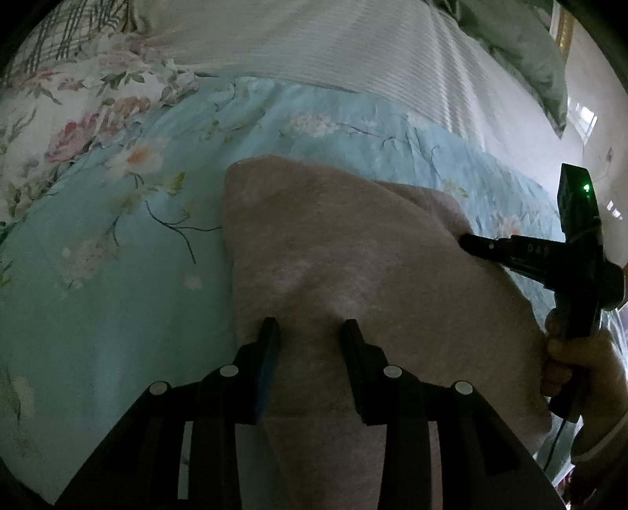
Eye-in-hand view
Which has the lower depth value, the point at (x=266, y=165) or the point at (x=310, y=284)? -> The point at (x=310, y=284)
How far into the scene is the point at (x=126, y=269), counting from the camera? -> 14.1cm
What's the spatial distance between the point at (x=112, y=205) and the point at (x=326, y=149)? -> 25.1cm
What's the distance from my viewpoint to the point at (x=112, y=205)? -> 17.0cm
